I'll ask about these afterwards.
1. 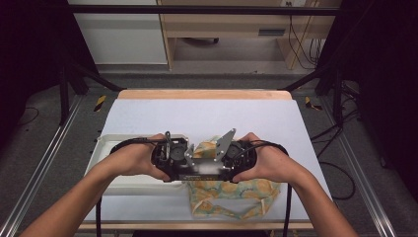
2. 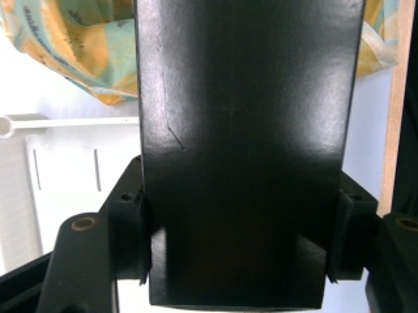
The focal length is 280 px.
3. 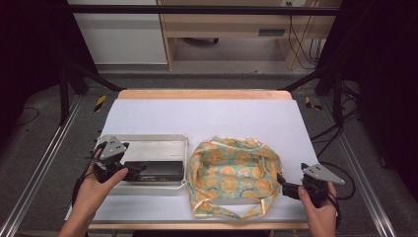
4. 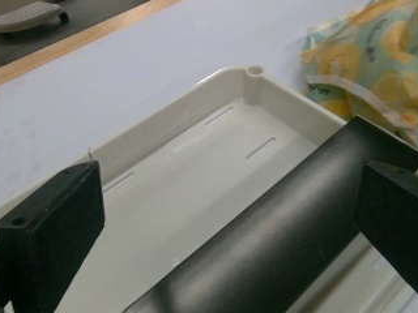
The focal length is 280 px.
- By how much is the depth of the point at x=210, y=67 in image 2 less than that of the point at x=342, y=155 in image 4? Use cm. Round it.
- 11 centimetres.
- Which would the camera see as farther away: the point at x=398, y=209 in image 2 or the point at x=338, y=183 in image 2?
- The point at x=398, y=209 in image 2.
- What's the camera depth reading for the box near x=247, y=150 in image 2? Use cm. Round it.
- About 7 centimetres.
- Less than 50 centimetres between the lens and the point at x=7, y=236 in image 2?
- Yes.
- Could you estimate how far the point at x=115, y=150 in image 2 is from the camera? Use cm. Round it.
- About 22 centimetres.
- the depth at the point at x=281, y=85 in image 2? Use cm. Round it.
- About 7 centimetres.
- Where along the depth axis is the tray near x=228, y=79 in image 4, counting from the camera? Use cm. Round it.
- About 27 centimetres.
